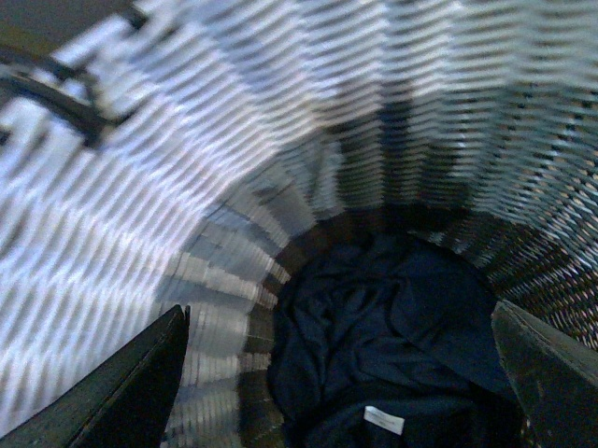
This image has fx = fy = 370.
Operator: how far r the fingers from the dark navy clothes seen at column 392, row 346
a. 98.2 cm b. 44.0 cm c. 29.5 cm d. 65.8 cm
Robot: c
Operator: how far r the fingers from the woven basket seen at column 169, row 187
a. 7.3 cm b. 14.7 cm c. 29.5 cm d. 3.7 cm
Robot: b
